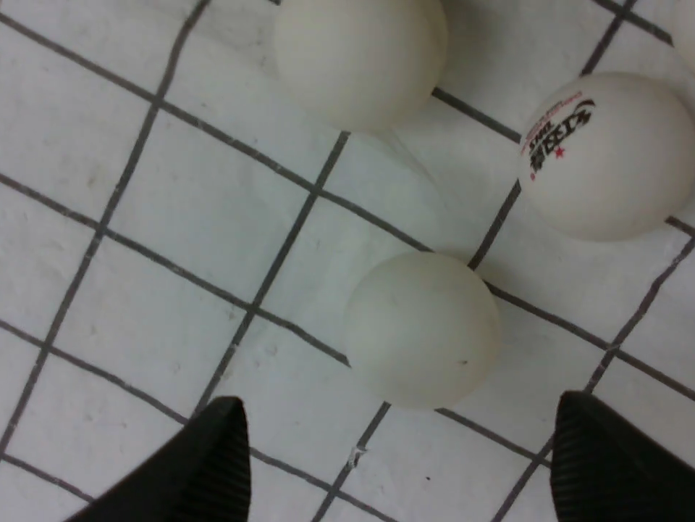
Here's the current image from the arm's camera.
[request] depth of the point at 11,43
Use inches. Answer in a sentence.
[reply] In camera coordinates, the point at 11,43 has a depth of 7.1 in.
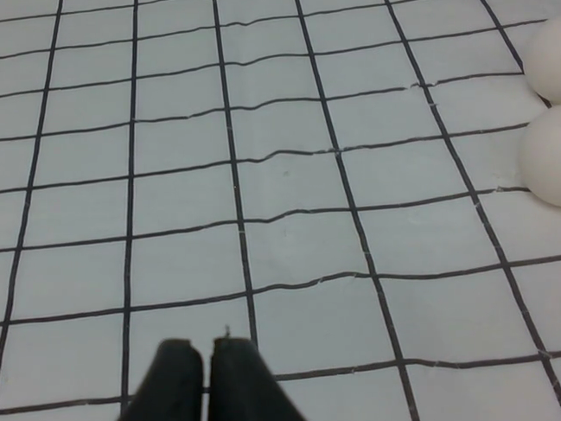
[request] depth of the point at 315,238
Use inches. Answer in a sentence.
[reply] In camera coordinates, the point at 315,238 has a depth of 11.7 in.
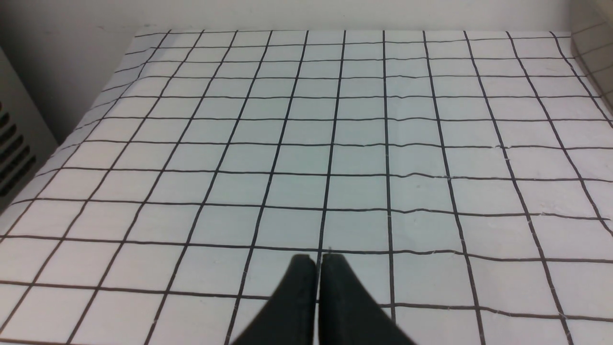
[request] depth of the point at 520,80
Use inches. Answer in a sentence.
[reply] In camera coordinates, the point at 520,80 has a depth of 16.2 in.
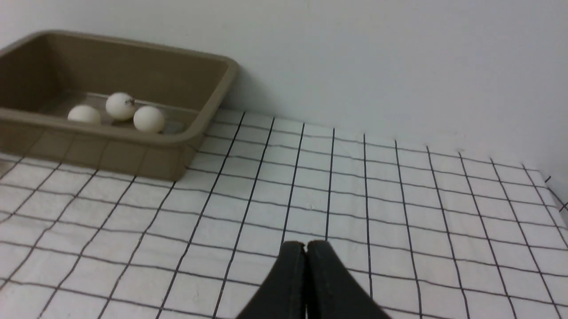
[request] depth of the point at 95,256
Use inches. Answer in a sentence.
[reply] In camera coordinates, the point at 95,256 has a depth of 15.7 in.
